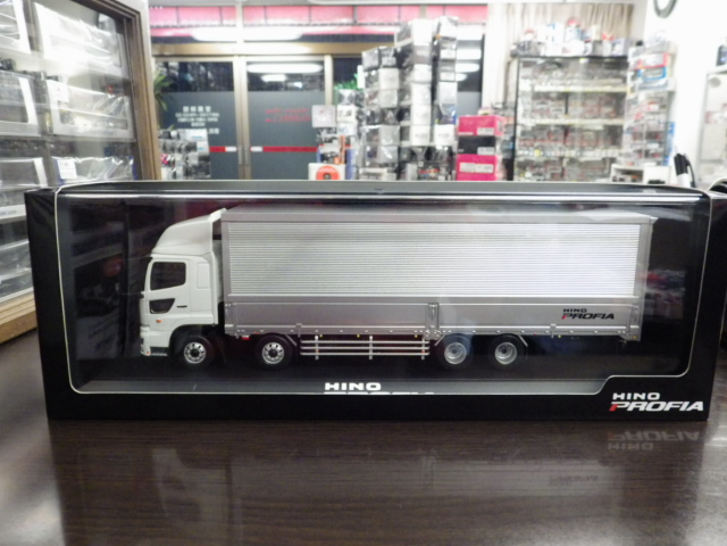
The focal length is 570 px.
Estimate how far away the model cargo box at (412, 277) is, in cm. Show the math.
Edges: (222, 284), (644, 292)
Real size ≈ 25.3 cm
Size in the image = sqrt((644 - 222)^2 + (292 - 284)^2) = 422 px
Depth = focal length * real size / size in the image = 570 * 25.3 / 422 = 34.2 cm
